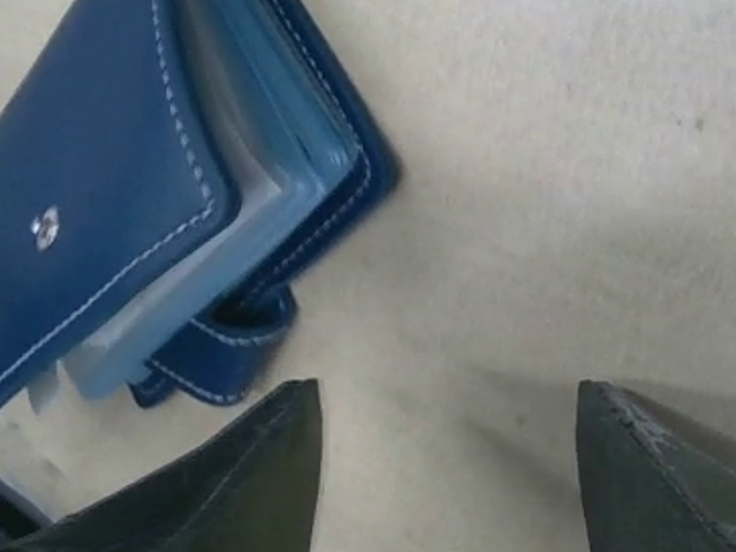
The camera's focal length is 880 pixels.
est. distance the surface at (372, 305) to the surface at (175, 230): 49 mm
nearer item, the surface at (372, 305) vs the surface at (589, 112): the surface at (589, 112)
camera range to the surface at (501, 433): 165 mm
